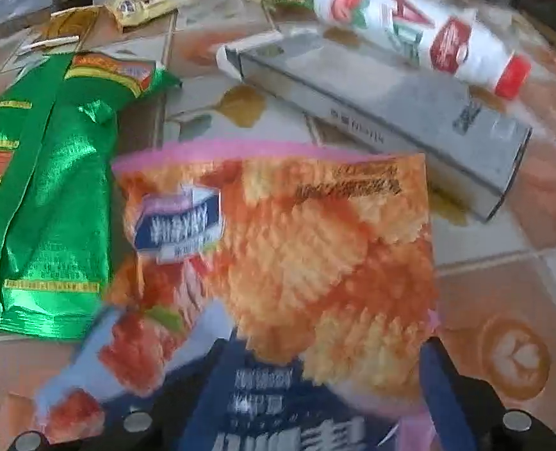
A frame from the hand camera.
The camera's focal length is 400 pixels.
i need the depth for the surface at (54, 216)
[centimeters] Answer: 16.3 centimeters
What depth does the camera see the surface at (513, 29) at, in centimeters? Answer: 41.1 centimeters
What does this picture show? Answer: It shows several packaged items lying on a tile-patterned surface, seen from just above a gripper.
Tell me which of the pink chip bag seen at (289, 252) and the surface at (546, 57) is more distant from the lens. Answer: the surface at (546, 57)
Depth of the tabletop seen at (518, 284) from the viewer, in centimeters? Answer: 17.4 centimeters
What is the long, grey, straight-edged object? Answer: It is a box.
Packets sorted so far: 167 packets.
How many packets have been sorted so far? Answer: 167 packets have been sorted so far.
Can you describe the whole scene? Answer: A large bag with an orange and dark blue design lies in front of the gripper on a tile-patterned surface. A shiny green packet is to its left, and a long grey box and a white container with a red end lie behind it. Some smaller packets are partly visible at the top left.
